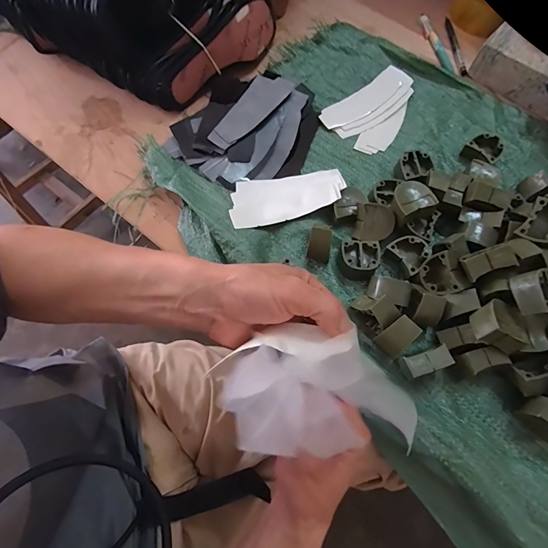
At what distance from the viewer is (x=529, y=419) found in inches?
12.91

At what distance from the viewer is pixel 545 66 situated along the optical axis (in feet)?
1.495

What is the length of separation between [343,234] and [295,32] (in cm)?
38.6

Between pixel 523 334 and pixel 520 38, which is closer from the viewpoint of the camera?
pixel 523 334

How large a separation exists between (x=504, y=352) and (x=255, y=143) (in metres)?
0.367

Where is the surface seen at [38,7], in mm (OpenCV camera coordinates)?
(-297, -335, 424)

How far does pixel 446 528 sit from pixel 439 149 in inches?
17.79

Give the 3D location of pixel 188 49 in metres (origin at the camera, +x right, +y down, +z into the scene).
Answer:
(-0.118, -0.311, 0.466)

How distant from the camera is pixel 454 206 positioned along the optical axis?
0.399 meters

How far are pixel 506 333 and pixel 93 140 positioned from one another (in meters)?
0.563

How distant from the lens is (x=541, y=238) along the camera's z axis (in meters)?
0.343

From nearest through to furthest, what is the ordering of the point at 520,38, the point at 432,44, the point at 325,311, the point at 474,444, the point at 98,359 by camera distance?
the point at 325,311, the point at 474,444, the point at 98,359, the point at 520,38, the point at 432,44

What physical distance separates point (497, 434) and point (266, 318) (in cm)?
27.0

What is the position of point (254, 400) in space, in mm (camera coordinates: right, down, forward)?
(-14, 90, 239)

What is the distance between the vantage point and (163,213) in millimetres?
440

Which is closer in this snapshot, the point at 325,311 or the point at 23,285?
the point at 325,311

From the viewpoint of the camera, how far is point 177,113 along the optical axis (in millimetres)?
503

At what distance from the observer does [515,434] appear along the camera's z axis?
1.107 ft

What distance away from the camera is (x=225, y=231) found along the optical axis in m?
0.390

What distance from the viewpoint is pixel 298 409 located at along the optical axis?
234mm

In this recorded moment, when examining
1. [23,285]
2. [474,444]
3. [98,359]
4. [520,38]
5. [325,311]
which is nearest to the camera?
[325,311]

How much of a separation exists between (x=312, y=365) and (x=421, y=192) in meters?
0.257

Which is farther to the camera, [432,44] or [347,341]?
[432,44]
